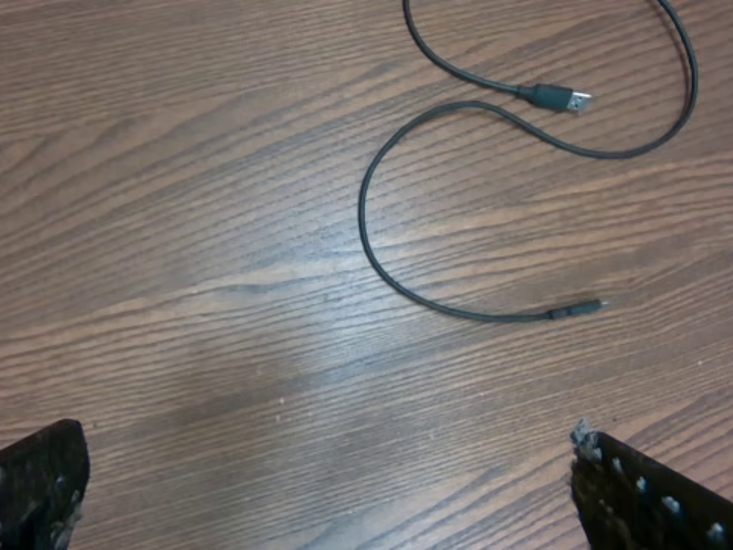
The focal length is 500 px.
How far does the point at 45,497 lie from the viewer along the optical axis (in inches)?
3.00

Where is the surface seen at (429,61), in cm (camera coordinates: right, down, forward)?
(4.5, -15.2, 35.6)

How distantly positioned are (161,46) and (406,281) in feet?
0.76

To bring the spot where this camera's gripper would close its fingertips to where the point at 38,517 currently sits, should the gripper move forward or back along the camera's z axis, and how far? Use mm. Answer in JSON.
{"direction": "back", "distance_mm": 20}

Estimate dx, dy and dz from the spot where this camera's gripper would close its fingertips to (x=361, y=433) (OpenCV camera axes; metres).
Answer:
(0.003, 0.066, 0.218)

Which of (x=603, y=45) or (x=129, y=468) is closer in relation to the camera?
(x=129, y=468)

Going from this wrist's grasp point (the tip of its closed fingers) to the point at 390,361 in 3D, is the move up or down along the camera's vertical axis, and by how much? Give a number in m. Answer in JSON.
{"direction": "down", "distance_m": 0.022}

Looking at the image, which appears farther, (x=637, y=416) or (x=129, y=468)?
(x=637, y=416)

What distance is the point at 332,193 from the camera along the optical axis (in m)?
0.33

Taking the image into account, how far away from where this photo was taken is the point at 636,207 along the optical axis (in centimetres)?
36.3

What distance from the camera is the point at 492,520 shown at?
1.042 feet

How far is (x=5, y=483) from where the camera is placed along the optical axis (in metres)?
0.07

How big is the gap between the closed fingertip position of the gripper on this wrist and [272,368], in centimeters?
22.3

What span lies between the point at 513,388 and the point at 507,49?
241 mm

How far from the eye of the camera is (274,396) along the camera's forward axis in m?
0.31

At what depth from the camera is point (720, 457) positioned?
1.135 feet

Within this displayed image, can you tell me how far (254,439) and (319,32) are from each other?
27.7 cm

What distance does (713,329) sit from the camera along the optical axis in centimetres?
35.8

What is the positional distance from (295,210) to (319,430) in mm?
142

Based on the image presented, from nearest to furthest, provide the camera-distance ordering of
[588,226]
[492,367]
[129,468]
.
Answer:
1. [129,468]
2. [492,367]
3. [588,226]

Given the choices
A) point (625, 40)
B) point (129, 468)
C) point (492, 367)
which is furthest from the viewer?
point (625, 40)

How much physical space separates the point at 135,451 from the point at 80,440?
234 millimetres

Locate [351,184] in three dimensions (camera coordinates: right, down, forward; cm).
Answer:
(-1.0, -6.1, 33.4)

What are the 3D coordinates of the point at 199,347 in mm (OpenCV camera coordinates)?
(-105, 45, 305)

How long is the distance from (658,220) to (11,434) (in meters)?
0.45

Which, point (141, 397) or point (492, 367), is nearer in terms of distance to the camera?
point (141, 397)

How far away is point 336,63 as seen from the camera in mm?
345
